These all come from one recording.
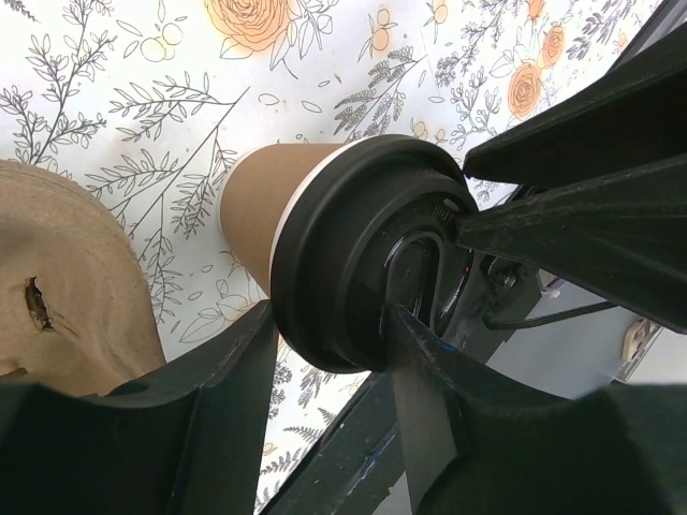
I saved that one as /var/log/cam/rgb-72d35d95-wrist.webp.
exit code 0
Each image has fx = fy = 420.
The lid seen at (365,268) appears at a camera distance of 12.7 cm.
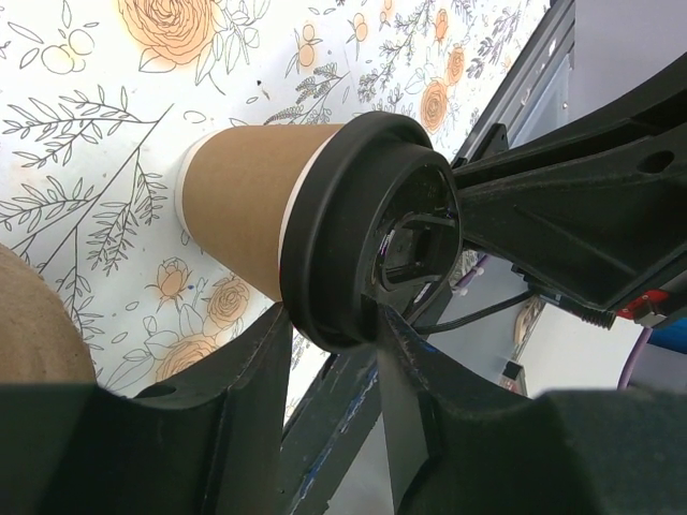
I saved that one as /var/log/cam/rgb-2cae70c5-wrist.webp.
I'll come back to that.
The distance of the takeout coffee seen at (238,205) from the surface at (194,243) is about 6.8 cm.
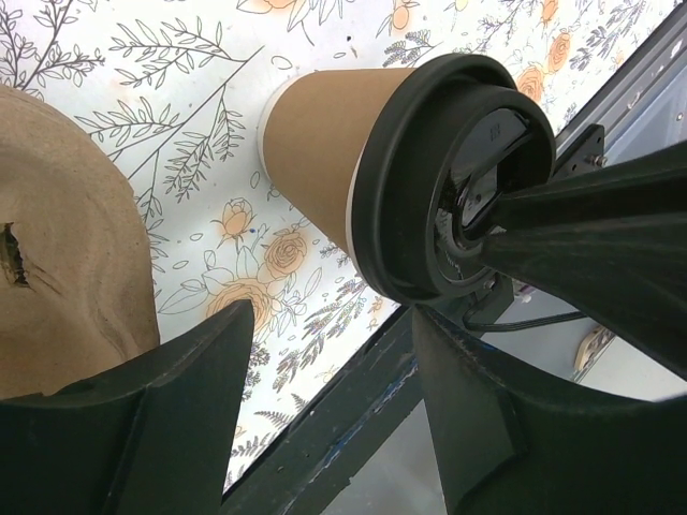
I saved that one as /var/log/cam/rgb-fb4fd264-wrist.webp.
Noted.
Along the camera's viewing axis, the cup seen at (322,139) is 14.8 cm out.
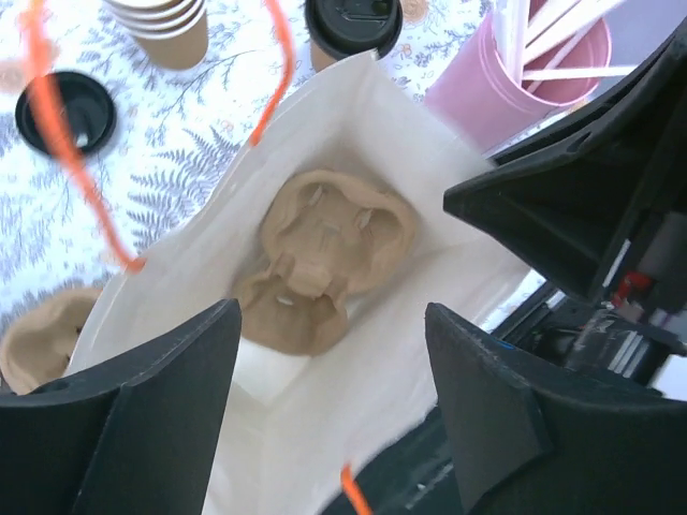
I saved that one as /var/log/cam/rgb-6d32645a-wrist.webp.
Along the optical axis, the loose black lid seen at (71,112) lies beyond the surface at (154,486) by 33.3 cm.
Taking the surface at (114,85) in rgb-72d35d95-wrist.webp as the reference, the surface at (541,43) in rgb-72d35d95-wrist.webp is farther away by 13.7 cm.
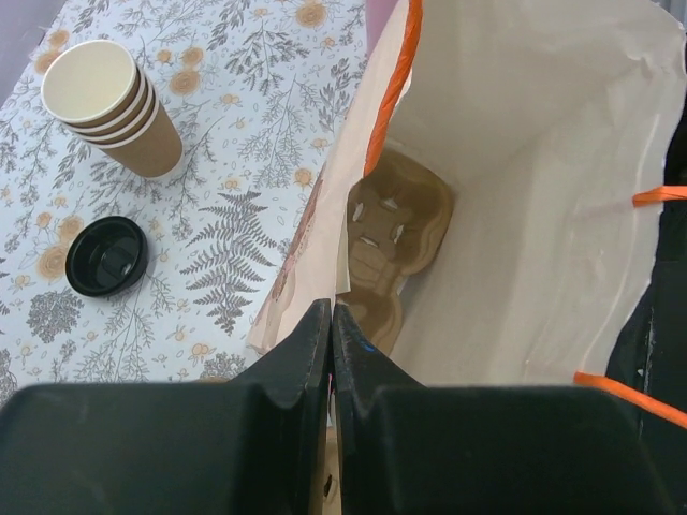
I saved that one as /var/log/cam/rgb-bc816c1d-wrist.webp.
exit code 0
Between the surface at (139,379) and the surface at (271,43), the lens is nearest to the surface at (139,379).
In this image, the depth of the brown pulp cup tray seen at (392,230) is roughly 40.0 cm.
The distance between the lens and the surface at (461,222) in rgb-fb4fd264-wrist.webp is 13.8 cm.
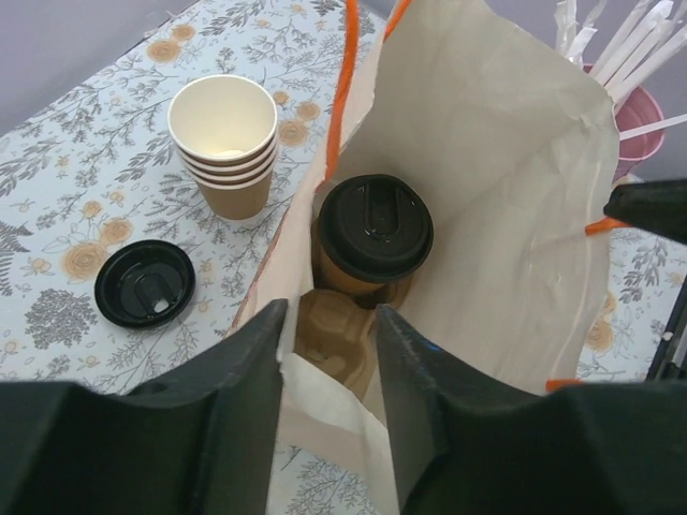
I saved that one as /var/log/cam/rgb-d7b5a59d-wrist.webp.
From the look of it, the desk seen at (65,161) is 45.3 cm from the camera.
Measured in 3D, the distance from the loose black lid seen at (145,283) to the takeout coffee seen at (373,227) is 24.7 cm.
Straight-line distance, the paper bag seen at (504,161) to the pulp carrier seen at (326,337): 19.7 cm.
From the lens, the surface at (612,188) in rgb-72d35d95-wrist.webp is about 10.9 cm away.
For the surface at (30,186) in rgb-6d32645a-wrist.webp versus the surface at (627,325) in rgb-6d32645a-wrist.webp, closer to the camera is the surface at (627,325) in rgb-6d32645a-wrist.webp.
